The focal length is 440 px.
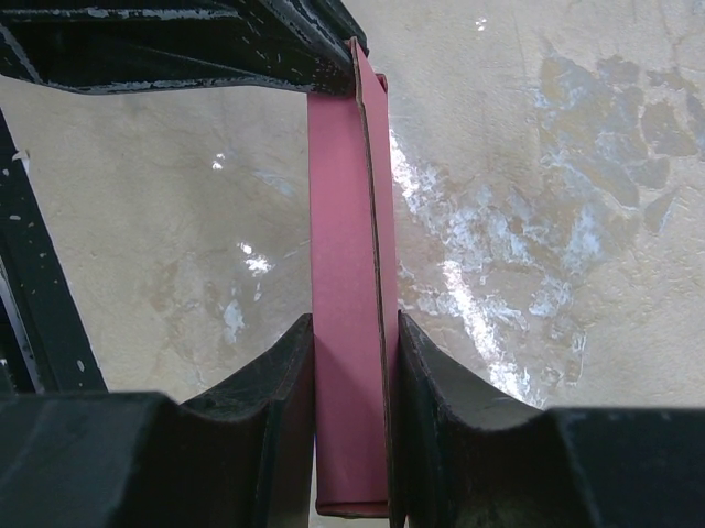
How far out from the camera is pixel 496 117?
20.9 centimetres

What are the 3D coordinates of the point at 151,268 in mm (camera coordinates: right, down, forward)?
(-105, -1, 216)

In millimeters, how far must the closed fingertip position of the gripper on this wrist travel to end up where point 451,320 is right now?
68

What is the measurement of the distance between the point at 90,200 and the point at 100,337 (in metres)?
0.071

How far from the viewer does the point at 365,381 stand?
0.118 m

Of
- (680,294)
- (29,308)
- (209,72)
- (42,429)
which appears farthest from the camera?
(29,308)

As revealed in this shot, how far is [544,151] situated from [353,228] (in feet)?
0.412

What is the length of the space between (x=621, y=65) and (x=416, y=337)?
18.3 centimetres

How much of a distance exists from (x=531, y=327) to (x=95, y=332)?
8.36 inches

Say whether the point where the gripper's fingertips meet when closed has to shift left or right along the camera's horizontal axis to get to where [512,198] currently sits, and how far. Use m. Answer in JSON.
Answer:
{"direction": "right", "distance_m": 0.073}

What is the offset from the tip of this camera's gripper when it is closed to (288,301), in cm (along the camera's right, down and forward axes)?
(-3.4, -0.3, 5.9)

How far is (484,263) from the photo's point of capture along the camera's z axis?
20.3cm

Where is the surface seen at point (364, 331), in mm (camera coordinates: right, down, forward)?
(1, 17, 122)

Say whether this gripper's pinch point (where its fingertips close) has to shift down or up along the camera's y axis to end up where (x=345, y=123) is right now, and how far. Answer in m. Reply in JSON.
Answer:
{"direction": "up", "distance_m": 0.063}

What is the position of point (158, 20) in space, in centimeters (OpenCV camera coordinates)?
(-4.6, -5.7, 9.7)

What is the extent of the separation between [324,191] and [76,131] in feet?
0.576

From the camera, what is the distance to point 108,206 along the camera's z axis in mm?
221

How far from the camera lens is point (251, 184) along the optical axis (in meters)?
0.216

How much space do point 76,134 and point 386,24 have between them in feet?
0.563

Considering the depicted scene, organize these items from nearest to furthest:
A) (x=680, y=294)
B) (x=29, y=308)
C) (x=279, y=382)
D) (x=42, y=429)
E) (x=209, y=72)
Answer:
(x=42, y=429), (x=279, y=382), (x=209, y=72), (x=680, y=294), (x=29, y=308)

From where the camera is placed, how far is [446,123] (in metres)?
0.211

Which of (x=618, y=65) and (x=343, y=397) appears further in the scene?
(x=618, y=65)

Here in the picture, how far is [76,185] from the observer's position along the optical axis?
0.224 metres

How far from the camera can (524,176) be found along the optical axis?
0.205 metres

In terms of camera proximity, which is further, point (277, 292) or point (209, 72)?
point (277, 292)

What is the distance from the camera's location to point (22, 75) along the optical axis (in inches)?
4.04
